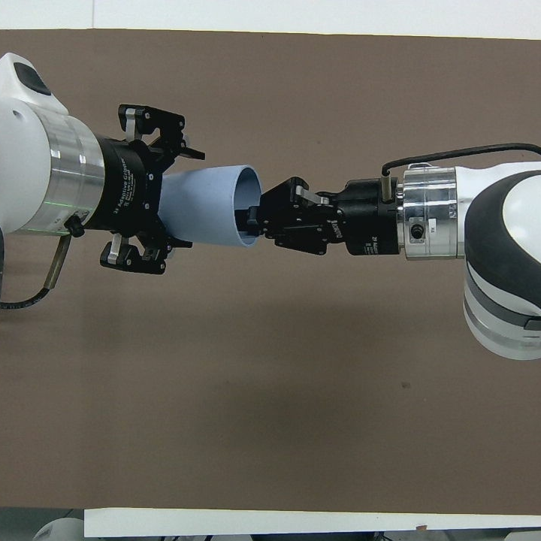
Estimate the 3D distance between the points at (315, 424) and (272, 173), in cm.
42.6
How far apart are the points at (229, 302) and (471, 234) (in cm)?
55.9
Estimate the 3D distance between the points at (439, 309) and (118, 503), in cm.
60.5
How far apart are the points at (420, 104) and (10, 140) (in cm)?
71.7
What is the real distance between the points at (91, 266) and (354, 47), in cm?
57.9
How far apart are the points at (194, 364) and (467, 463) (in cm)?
47.2
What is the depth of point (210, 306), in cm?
84.6
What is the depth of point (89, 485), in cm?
81.3
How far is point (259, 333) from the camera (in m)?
0.84
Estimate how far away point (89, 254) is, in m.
0.85
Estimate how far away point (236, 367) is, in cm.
84.1
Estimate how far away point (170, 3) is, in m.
0.89
